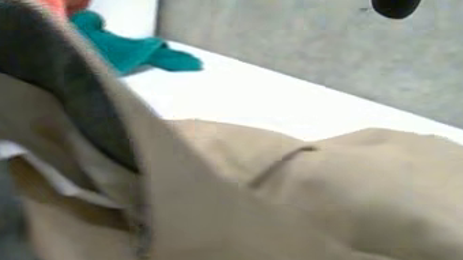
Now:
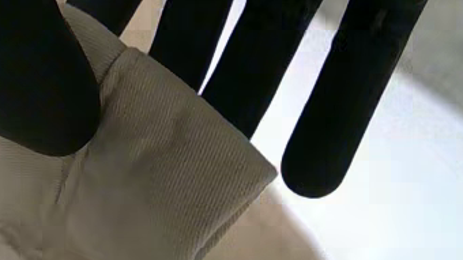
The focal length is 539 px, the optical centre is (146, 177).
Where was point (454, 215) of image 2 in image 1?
out of view
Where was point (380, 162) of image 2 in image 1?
out of view
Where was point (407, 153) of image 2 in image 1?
out of view
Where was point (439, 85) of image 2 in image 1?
out of view
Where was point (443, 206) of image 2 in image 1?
out of view
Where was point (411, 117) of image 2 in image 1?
out of view
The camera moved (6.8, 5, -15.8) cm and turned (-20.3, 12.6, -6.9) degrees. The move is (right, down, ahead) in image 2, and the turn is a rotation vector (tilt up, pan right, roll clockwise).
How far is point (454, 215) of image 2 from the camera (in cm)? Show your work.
Match in image 1: out of view, so can't triangulate
Depth ≈ 45.1 cm
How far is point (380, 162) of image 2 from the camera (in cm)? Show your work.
Match in image 1: out of view, so can't triangulate
Depth ≈ 48.4 cm
